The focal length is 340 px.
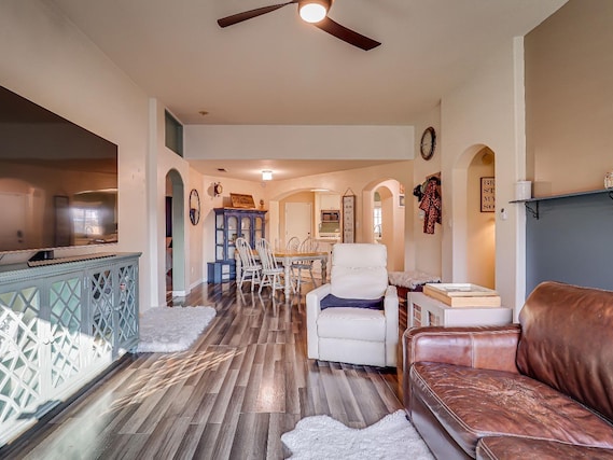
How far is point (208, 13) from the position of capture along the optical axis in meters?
2.78

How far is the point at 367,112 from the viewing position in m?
5.22

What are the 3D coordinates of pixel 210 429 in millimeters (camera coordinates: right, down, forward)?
(-563, 1171, 1982)

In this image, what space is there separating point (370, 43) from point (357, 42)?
0.35 feet

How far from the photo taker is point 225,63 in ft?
11.9

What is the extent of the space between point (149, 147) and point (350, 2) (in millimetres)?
3145

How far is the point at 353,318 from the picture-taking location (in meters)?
2.84

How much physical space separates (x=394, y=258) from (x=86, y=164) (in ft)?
23.0

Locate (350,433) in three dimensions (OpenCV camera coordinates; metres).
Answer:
(0.25, 1.15, 1.89)

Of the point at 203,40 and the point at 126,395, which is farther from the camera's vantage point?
the point at 203,40

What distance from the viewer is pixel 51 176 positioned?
2.28 m

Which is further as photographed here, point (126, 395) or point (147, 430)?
point (126, 395)

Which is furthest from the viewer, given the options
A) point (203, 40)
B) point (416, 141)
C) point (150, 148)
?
point (416, 141)

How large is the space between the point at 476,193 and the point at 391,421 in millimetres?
3735

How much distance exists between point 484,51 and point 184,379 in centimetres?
414

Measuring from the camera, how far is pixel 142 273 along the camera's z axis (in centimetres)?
429

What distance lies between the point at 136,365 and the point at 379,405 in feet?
6.79

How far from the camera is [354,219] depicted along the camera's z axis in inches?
290

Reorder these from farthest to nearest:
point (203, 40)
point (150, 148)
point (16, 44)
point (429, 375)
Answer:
point (150, 148) → point (203, 40) → point (16, 44) → point (429, 375)

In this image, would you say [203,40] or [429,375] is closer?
[429,375]

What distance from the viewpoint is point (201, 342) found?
11.4 ft

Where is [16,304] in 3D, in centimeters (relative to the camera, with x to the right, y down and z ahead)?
(-156, 40, 183)

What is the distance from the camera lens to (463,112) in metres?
4.11
